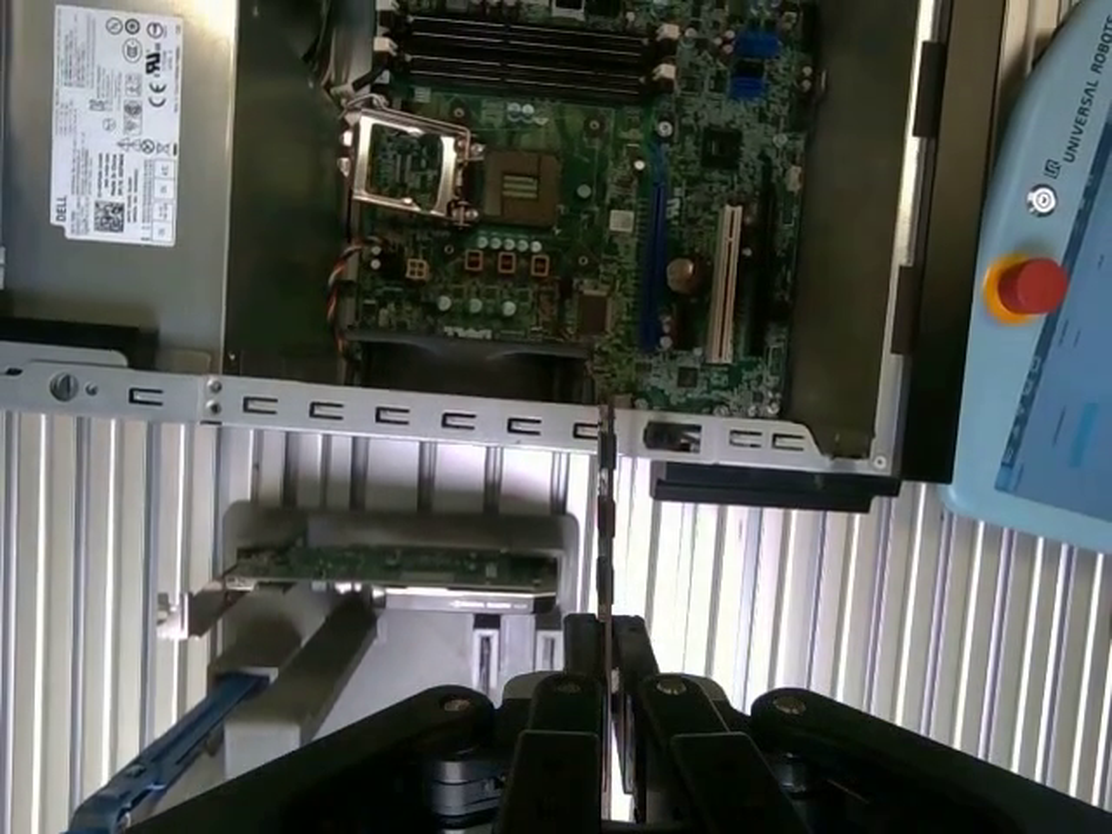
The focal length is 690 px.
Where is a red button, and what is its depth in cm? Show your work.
Position in the image: (1032, 287)
Opposite edges: (1032, 259), (1032, 313)
Apparent span = 313 − 259 = 54 px
Real span ≈ 2.8 cm
Distance = focal length × real span ÷ apparent span = 690 × 2.8 ÷ 54 = 35.8 cm
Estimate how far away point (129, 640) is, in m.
0.399
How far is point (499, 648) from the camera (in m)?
0.400
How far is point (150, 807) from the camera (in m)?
0.271
